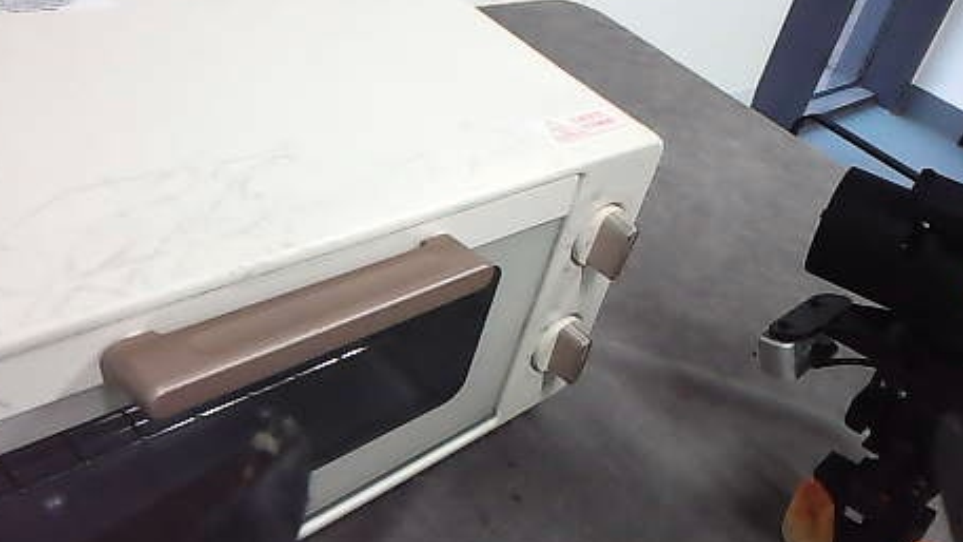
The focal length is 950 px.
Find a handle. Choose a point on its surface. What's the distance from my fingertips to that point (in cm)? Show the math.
Where the fingertips would meet: at (632, 448), depth: about 12.3 cm
Handle: at (296, 323), depth: about 30.9 cm
Ahead = object depth - fingertip depth = 30.9 - 12.3 = 18.6 cm
Right of the fingertips: about -10.7 cm
Down from the fingertips: about 0.4 cm
Straight-line distance = sqrt(ahead^2 + right^2 + down^2) = sqrt(18.6^2 + (-10.7)^2 + 0.4^2) = 21.5 cm
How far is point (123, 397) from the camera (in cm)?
29.8
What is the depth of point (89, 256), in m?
0.287
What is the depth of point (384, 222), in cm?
34.8
